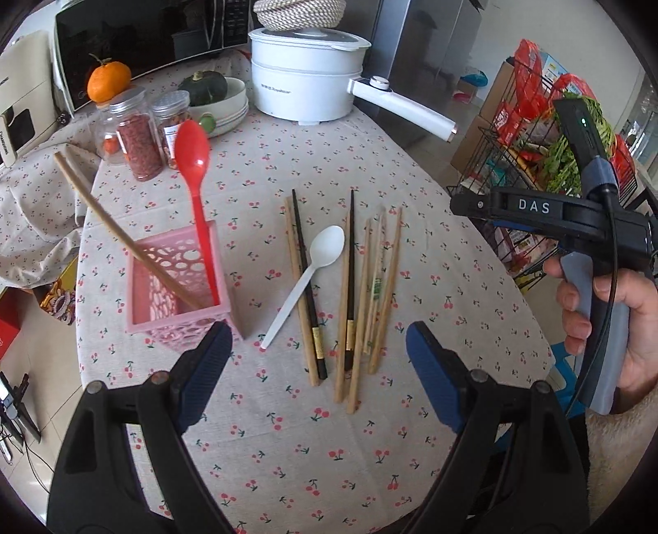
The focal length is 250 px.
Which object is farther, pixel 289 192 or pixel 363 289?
pixel 289 192

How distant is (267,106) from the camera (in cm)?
41.8

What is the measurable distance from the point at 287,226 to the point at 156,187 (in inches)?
8.69

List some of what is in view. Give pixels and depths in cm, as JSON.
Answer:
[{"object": "red spoon", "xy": [195, 172], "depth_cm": 15.7}, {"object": "white spoon", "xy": [316, 263], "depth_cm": 28.4}, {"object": "long handle", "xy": [411, 113], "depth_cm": 36.6}, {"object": "wooden chopstick", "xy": [123, 238], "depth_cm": 14.6}, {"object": "green squash", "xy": [209, 94], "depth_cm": 33.7}, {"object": "pink lattice basket", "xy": [141, 298], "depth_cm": 15.4}]

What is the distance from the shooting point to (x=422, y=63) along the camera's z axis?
540 millimetres

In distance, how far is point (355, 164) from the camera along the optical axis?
0.401 m

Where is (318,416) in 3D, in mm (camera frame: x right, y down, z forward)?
(0, 146, 201)

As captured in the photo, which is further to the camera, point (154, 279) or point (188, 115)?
point (188, 115)

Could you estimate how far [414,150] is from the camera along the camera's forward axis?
1.013 metres

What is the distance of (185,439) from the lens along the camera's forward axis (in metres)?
0.168

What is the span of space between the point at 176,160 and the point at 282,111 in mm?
341

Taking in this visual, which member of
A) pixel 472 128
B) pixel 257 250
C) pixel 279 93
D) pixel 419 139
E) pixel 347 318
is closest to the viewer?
pixel 347 318

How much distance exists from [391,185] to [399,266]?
154mm

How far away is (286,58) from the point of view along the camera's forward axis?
1.051 ft

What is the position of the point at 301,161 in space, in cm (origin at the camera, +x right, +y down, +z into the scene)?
(-2.6, -15.7, 38.7)

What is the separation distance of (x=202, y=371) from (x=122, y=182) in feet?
1.350

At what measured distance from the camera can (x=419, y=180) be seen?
1.325 feet

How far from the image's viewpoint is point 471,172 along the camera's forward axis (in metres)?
0.522
